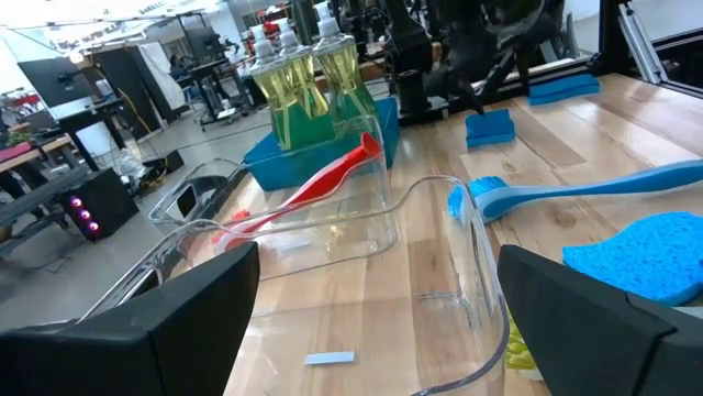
To avoid the teal brush at x=499, y=197, the gripper should sidestep left.
Horizontal move in the image needed to bring the red brush at x=325, y=182 to the teal brush at x=499, y=197: right.
